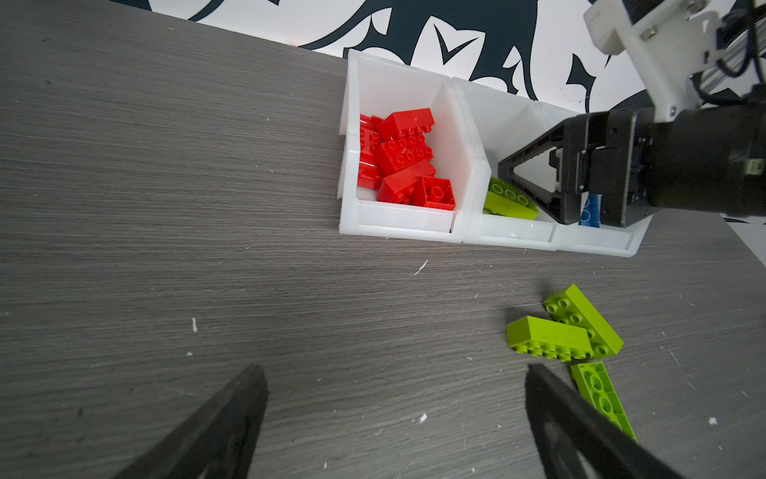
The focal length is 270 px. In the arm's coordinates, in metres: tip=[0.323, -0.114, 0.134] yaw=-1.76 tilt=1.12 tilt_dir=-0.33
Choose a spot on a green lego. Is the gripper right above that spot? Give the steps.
Green lego: at (567, 305)
Where the gripper would land: (341, 411)
Gap right in the picture: about 0.208 m
Gap up in the picture: about 0.083 m
Picture right, in the arm's axes = (cos(yaw), sin(yaw)) = (cos(-1.76), sin(-1.76)) = (-0.188, -0.982)
Picture up, in the arm's axes = (-sin(yaw), cos(yaw)) = (0.982, -0.188)
Move = gap right * picture right + gap up * picture up = 0.208 * (-0.188, -0.982) + 0.083 * (0.982, -0.188) = (0.042, -0.220) m
New position = tip + move = (0.323, -0.114) + (0.042, -0.220) = (0.365, -0.334) m
Distance to move = sqrt(0.042^2 + (-0.220)^2) = 0.224 m
Lined up (within 0.02 m)? 0.224 >= 0.02, so no
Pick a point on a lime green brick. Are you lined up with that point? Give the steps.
Lime green brick: at (538, 336)
Where the gripper would land: (341, 411)
Gap right in the picture: about 0.158 m
Gap up in the picture: about 0.050 m
Picture right, in the arm's axes = (cos(yaw), sin(yaw)) = (cos(-1.76), sin(-1.76)) = (-0.188, -0.982)
Picture up, in the arm's axes = (-sin(yaw), cos(yaw)) = (0.982, -0.188)
Move = gap right * picture right + gap up * picture up = 0.158 * (-0.188, -0.982) + 0.050 * (0.982, -0.188) = (0.019, -0.165) m
New position = tip + move = (0.323, -0.114) + (0.019, -0.165) = (0.342, -0.279) m
Distance to move = sqrt(0.019^2 + (-0.165)^2) = 0.166 m
Lined up (within 0.02 m)? 0.166 >= 0.02, so no
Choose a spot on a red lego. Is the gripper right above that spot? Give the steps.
Red lego: at (413, 122)
Where the gripper would land: (341, 411)
Gap right in the picture: about 0.045 m
Gap up in the picture: about 0.252 m
Picture right, in the arm's axes = (cos(yaw), sin(yaw)) = (cos(-1.76), sin(-1.76)) = (-0.188, -0.982)
Picture up, in the arm's axes = (-sin(yaw), cos(yaw)) = (0.982, -0.188)
Move = gap right * picture right + gap up * picture up = 0.045 * (-0.188, -0.982) + 0.252 * (0.982, -0.188) = (0.239, -0.092) m
New position = tip + move = (0.323, -0.114) + (0.239, -0.092) = (0.562, -0.206) m
Distance to move = sqrt(0.239^2 + (-0.092)^2) = 0.256 m
Lined up (within 0.02 m)? 0.256 >= 0.02, so no
